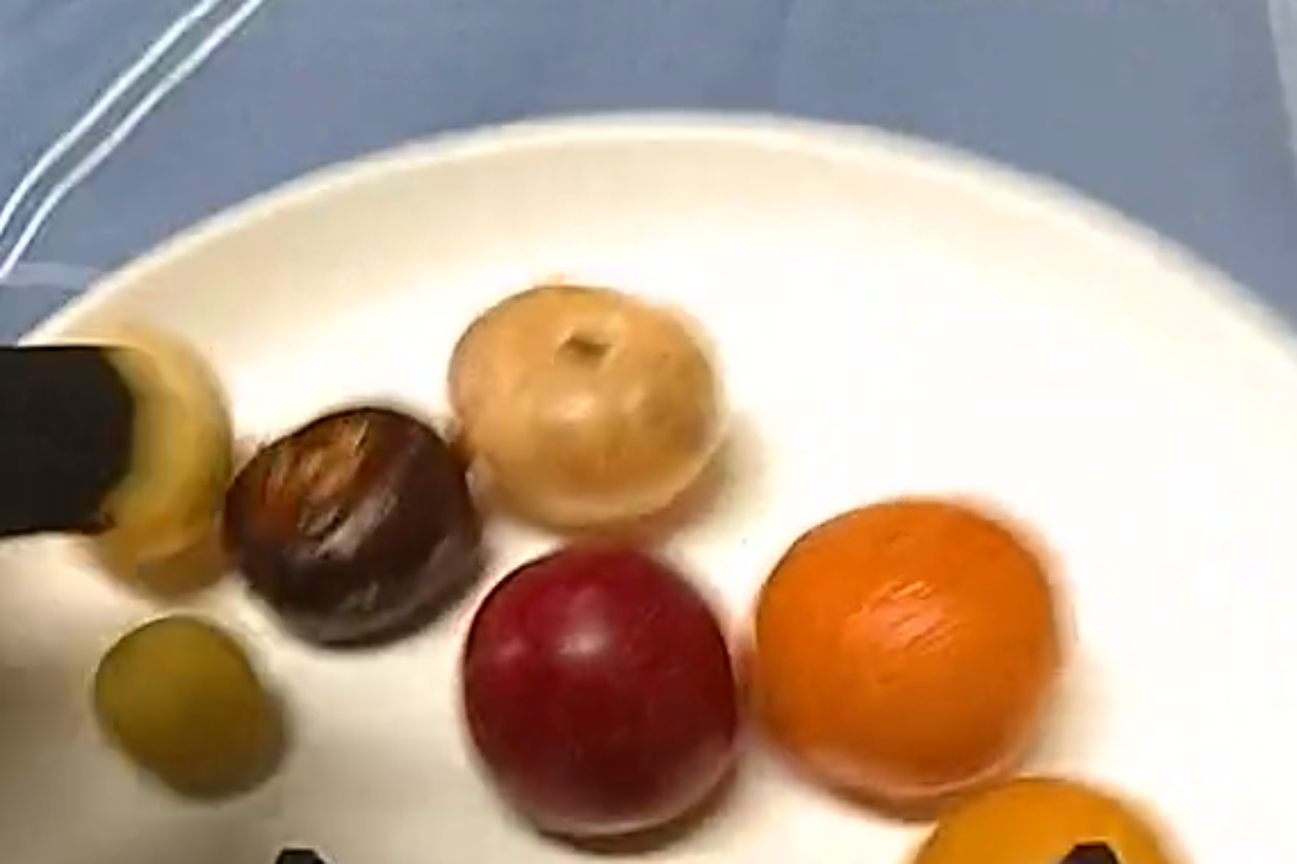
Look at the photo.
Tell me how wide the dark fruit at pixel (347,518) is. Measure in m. Roughly 0.039 meters.
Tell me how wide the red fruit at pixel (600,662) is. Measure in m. Roughly 0.036 meters.
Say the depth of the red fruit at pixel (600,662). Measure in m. It's about 0.178 meters away.
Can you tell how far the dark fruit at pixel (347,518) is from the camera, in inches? 8.3 inches.
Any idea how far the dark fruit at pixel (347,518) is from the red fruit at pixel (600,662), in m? Around 0.056 meters, point to point.
